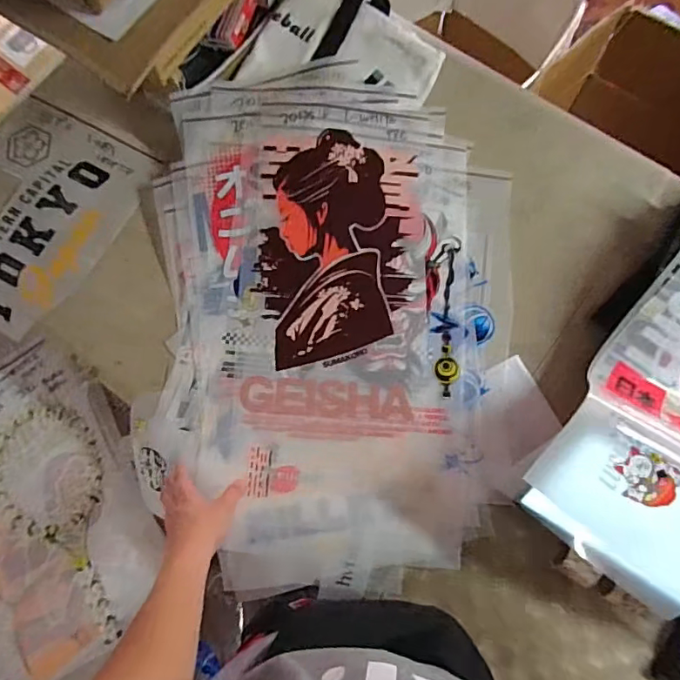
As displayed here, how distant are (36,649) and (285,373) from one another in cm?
53.9

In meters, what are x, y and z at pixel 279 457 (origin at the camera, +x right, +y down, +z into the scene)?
(-0.080, 0.157, 0.671)

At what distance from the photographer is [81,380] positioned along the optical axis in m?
0.809

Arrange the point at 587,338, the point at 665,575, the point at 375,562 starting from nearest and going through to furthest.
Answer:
the point at 665,575, the point at 375,562, the point at 587,338

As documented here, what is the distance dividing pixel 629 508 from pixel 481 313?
305mm

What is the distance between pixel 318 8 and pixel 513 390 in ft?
2.061

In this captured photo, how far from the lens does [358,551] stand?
2.095 feet

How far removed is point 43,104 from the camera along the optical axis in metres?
0.806

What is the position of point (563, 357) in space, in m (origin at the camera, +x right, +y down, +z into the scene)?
(0.307, 0.025, 0.705)

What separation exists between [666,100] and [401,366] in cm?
120.5

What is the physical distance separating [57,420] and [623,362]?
0.827m

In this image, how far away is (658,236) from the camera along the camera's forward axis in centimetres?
75.5

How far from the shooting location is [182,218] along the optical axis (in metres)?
0.747

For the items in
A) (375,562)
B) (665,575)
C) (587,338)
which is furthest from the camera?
(587,338)

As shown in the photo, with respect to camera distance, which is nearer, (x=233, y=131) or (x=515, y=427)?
(x=515, y=427)

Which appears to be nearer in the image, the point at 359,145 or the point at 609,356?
the point at 609,356

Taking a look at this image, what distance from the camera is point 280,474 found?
2.181 feet

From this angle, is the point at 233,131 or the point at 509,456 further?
the point at 233,131

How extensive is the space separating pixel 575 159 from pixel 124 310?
2.311ft

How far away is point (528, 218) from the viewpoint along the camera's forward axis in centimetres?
75.8

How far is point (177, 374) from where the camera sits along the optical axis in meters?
0.707

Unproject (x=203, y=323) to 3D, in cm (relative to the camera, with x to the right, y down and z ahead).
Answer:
(-19.6, -2.3, 72.3)

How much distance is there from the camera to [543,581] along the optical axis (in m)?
0.637
